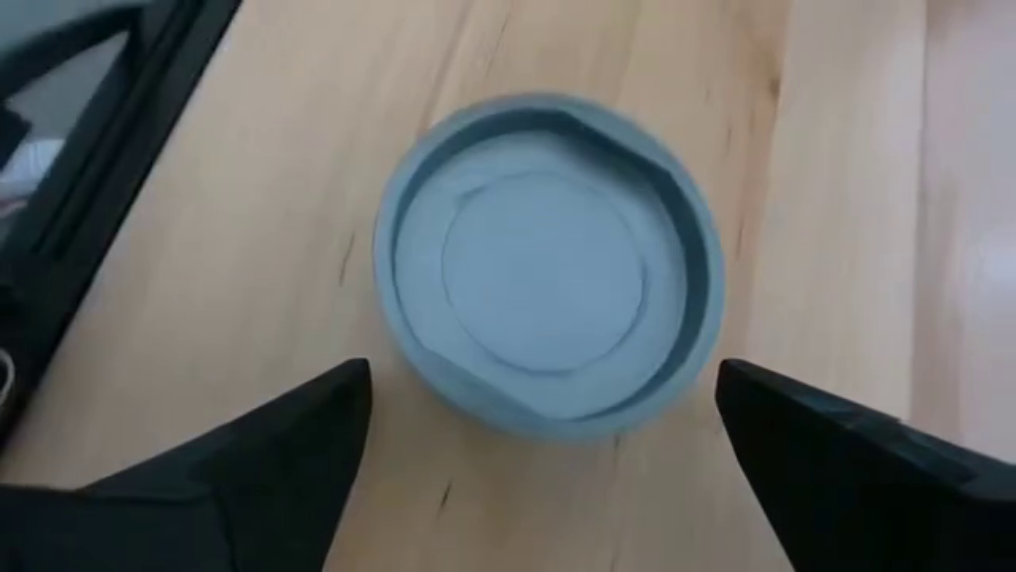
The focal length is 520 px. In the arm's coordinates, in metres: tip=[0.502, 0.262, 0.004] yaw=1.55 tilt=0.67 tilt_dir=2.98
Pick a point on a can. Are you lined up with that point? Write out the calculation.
Can: pixel (546, 261)
Going straight down, the gripper lands at: (553, 377)
Offset right in the picture ≈ -0.004 m
Offset up in the picture ≈ 0.020 m
Picture right, in the arm's axes = (cos(yaw), sin(yaw)) = (cos(1.55), sin(1.55)) = (0.021, 1.000)
Picture up, in the arm's axes = (-sin(yaw), cos(yaw)) = (-1.000, 0.021)
Move = offset right × picture right + offset up × picture up = -0.004 × (0.021, 1.000) + 0.020 × (-1.000, 0.021) = (-0.020, -0.004) m
Goal = tip + move = (0.502, 0.262) + (-0.020, -0.004) = (0.482, 0.258) m
Length of the move = √((-0.020)² + (-0.004)²) = 0.02040 m
Lined up (within 0.02 m)? 0.02040 ≥ 0.02, so no
